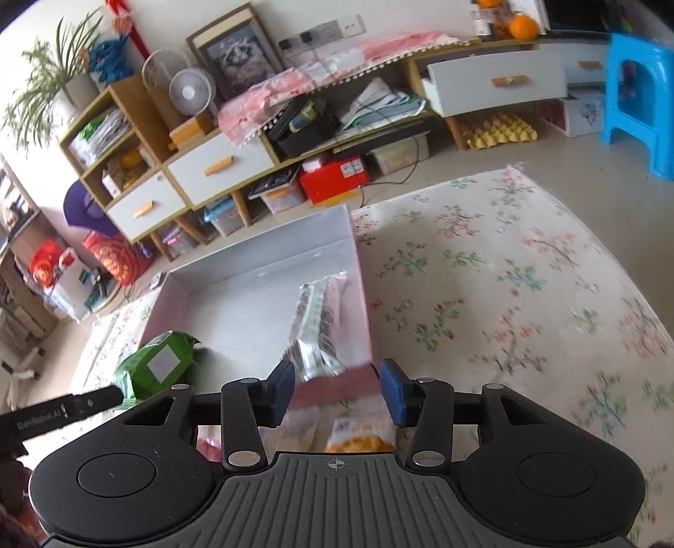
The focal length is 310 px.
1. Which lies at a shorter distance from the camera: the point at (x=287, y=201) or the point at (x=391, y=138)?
The point at (x=391, y=138)
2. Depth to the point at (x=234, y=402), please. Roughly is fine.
Approx. 8 cm
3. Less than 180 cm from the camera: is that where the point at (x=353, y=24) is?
Yes
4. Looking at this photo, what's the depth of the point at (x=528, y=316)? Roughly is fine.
Approx. 20 cm
